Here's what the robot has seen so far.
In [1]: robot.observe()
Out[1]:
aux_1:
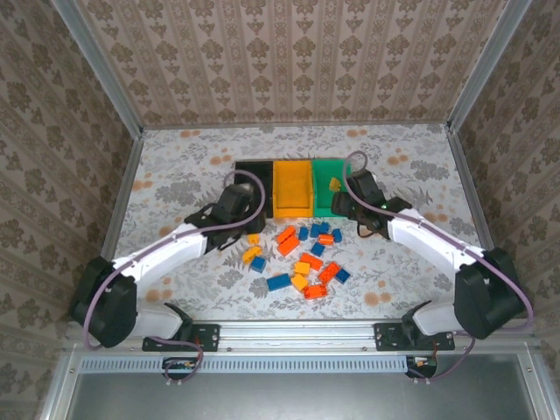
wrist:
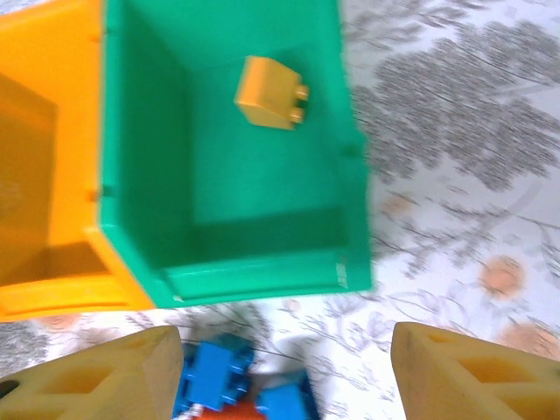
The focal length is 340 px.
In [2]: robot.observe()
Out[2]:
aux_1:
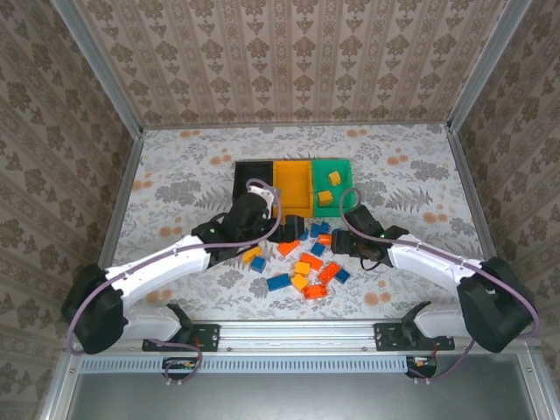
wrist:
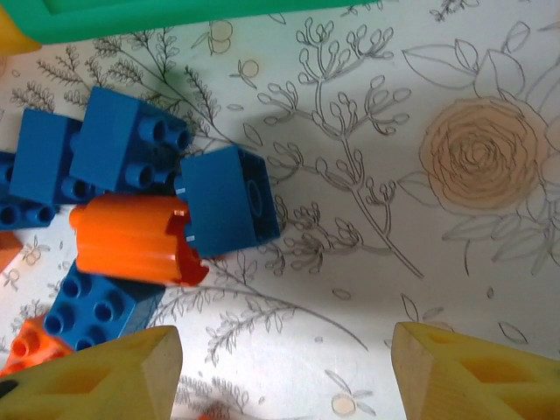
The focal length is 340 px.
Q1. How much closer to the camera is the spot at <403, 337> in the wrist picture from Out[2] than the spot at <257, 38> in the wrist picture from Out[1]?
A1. 13.8 cm

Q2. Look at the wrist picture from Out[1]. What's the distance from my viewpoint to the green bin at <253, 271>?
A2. 17.2 cm

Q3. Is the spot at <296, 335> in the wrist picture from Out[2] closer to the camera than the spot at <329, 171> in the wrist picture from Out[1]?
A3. yes

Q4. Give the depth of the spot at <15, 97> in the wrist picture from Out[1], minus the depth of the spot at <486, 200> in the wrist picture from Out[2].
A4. 12.8 cm

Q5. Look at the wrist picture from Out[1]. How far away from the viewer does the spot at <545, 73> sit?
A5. 19.7 cm

